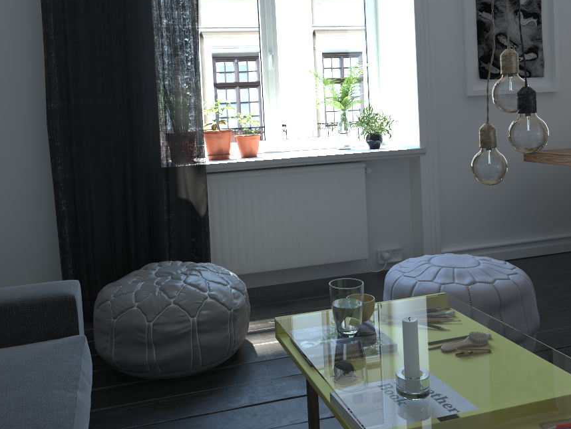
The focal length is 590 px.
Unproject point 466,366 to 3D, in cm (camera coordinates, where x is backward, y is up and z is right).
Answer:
(-896, -218, 262)

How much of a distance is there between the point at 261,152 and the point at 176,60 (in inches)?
40.1

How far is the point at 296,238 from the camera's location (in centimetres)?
351

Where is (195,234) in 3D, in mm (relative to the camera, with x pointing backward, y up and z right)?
(-3163, -103, -482)

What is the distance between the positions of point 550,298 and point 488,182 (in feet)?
7.13

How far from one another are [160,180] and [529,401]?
2865 millimetres

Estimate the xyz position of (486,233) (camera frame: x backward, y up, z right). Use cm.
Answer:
(-386, -12, 129)

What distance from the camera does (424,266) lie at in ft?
8.08

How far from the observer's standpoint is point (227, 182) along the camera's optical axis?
3338 mm

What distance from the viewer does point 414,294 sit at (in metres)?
2.32

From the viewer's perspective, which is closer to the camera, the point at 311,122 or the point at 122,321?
the point at 122,321

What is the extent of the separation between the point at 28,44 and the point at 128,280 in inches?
53.5

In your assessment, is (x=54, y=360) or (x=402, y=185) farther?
(x=402, y=185)

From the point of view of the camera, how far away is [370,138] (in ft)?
12.1

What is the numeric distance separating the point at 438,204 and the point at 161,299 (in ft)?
6.57

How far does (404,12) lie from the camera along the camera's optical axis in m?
3.57

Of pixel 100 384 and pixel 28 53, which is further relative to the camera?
pixel 28 53

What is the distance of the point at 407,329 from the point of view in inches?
52.6

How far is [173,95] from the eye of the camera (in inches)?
120

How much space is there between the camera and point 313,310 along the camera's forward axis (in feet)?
10.3

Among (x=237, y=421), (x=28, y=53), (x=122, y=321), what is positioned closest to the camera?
(x=237, y=421)

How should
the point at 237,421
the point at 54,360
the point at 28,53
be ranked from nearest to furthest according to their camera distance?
the point at 54,360
the point at 237,421
the point at 28,53

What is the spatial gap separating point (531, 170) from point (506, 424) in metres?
6.24
